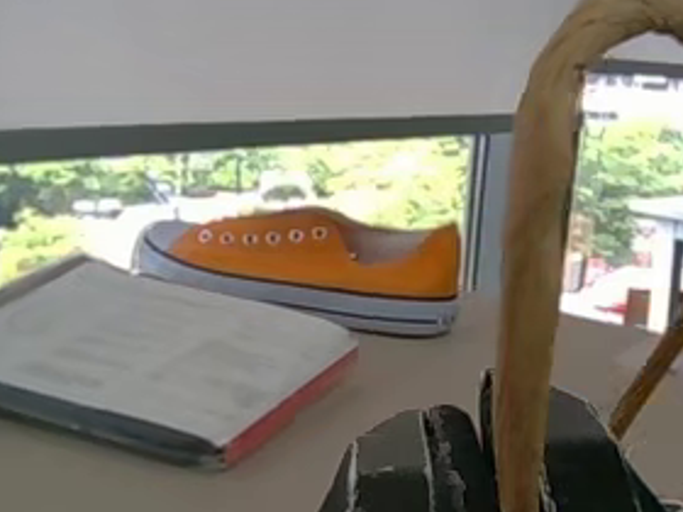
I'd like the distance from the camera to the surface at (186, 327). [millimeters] 585 mm.
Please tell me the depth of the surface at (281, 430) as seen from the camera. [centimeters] 52 cm.
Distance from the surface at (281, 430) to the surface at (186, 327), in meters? 0.10 m.
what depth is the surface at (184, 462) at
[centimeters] 47 cm.
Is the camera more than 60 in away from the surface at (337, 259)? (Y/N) N.
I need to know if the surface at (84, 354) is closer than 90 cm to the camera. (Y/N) Y.
